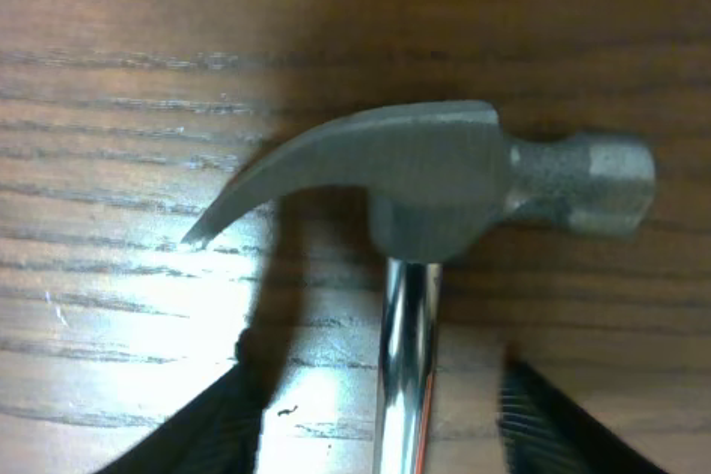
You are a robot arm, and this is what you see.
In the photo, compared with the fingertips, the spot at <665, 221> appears higher.
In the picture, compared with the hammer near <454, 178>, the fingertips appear lower.
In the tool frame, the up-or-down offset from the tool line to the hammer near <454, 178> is 0.05 meters up.
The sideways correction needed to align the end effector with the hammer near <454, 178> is 0.01 meters right.
